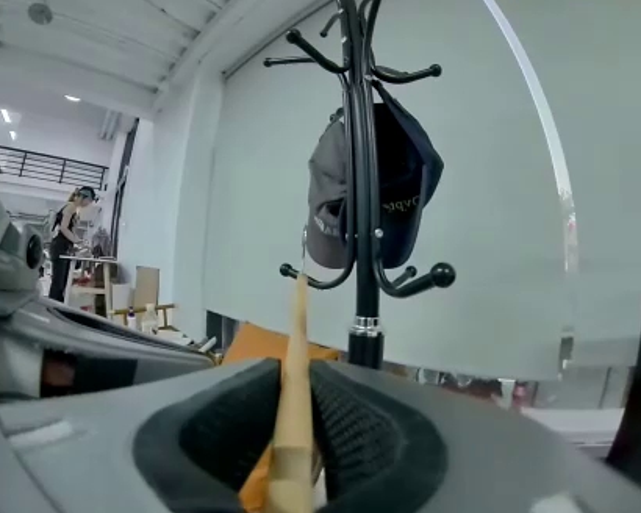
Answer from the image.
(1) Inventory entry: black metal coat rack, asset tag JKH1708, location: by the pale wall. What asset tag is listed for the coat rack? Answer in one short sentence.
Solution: The asset tag is JKH1708.
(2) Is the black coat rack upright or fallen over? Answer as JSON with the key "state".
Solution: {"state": "upright"}
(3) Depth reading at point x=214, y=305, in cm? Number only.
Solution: 135
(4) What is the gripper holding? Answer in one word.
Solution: Stick
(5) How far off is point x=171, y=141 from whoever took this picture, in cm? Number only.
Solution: 159
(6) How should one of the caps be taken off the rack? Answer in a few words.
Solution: Lift it gently off its hook.
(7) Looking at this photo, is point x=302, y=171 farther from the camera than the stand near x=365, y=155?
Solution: yes
